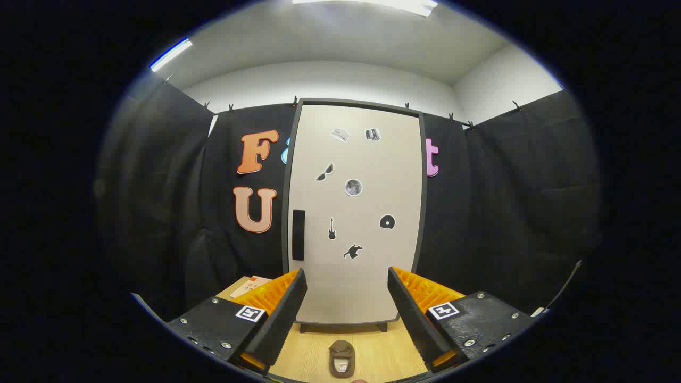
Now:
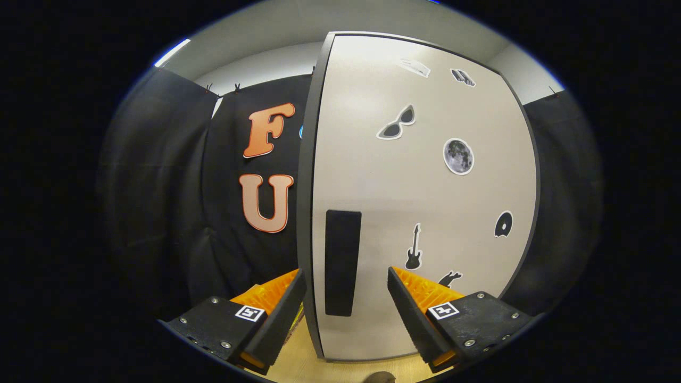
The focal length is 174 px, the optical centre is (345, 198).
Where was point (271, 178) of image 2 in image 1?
[259, 191]
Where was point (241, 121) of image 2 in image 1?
[235, 140]
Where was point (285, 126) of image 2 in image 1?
[270, 150]
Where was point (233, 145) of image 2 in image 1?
[227, 161]
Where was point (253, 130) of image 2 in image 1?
[245, 151]
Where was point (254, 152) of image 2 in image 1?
[246, 170]
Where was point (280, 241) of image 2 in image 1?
[263, 240]
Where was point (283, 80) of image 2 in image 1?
[271, 107]
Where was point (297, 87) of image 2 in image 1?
[281, 115]
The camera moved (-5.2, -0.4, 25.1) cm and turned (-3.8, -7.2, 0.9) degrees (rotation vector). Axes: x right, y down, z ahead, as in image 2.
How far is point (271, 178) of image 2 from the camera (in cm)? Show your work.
Match in image 1: (259, 191)
Lens distortion: too large to triangulate
Estimated depth ≈ 74.5 cm
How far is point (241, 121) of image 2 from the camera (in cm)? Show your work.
Match in image 1: (235, 140)
Lens distortion: too large to triangulate
Estimated depth ≈ 74.8 cm
